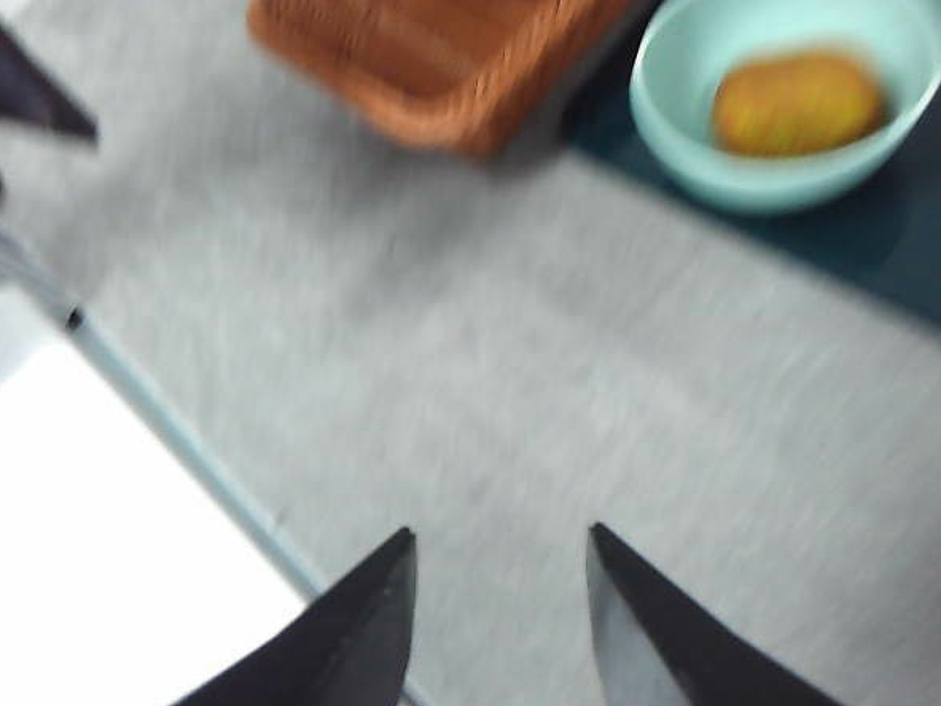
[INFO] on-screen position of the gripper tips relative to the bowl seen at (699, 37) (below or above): below
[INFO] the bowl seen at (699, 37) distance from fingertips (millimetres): 300
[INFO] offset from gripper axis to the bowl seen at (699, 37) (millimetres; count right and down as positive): [+94, -98]
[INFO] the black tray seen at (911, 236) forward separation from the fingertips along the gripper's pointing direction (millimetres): 201
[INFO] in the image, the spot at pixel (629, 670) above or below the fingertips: below
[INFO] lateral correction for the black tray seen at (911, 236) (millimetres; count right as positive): +174
